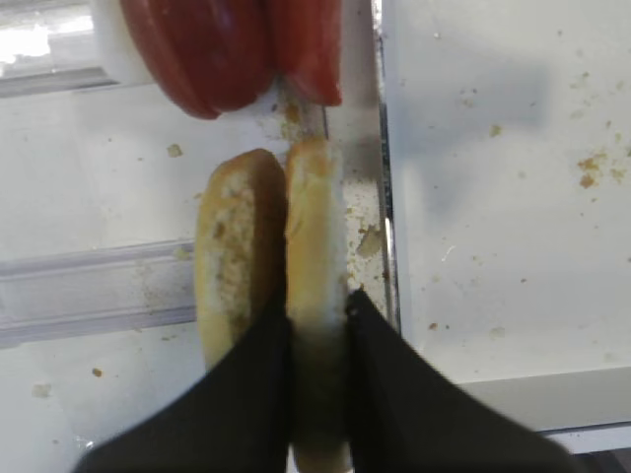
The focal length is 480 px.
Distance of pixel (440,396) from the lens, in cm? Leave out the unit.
7.1
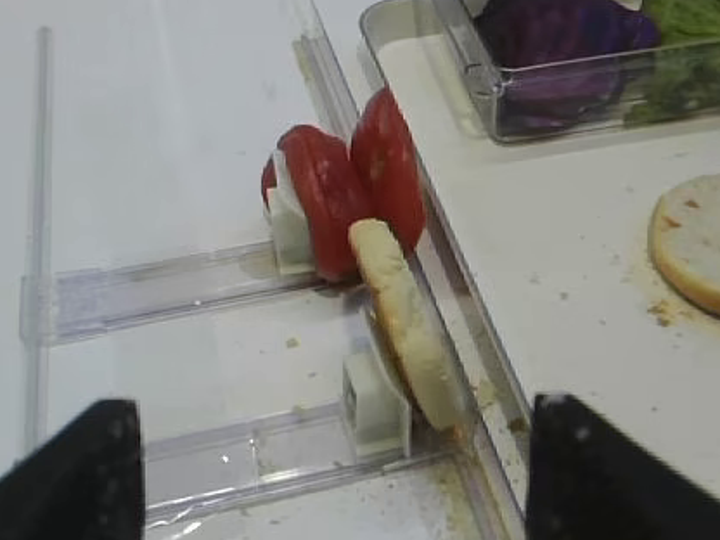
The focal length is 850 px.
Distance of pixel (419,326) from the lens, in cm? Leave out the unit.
28.2
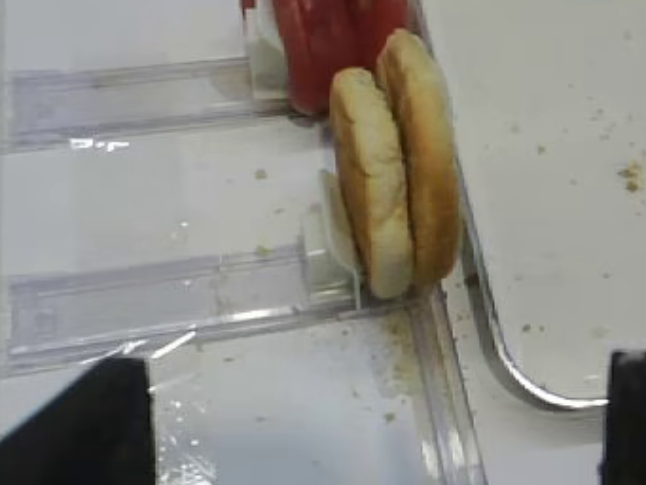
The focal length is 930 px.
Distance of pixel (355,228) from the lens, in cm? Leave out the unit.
33.6
